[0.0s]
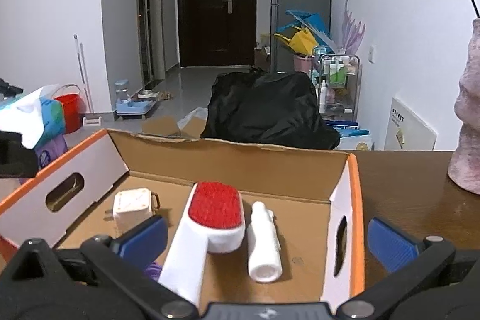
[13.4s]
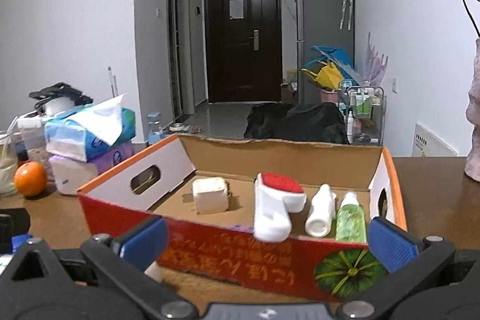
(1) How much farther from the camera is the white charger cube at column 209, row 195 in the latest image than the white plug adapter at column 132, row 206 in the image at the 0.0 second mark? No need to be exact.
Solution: 8 centimetres
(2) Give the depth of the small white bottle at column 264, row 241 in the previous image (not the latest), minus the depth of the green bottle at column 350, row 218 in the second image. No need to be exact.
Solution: -5 centimetres
